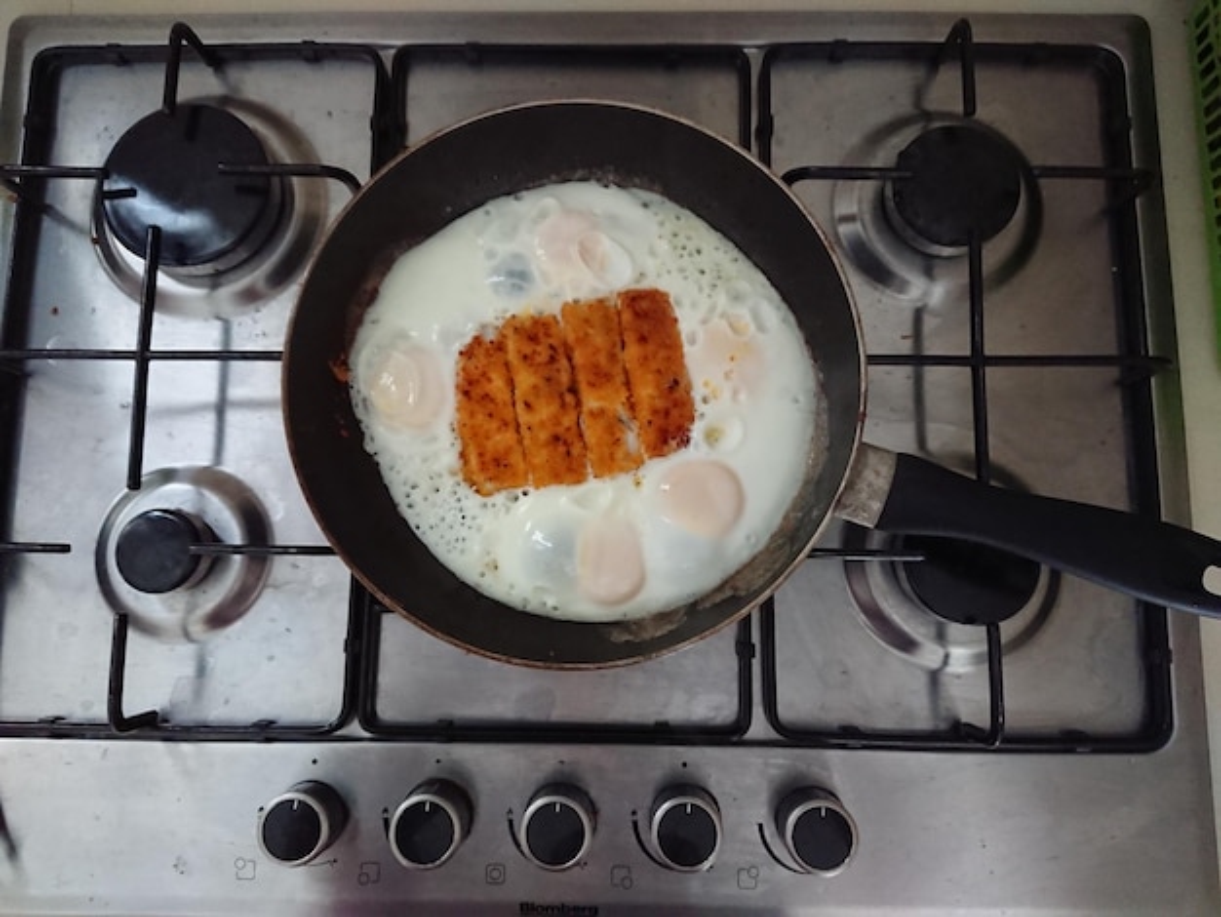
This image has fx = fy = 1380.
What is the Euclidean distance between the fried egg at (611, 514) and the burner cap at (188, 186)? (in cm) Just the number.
28.8

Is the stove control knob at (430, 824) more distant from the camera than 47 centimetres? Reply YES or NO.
YES.

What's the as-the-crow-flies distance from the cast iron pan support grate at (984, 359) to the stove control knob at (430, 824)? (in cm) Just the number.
37.7

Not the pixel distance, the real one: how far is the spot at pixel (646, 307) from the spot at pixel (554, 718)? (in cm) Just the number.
22.8

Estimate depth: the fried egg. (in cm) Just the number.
74.1

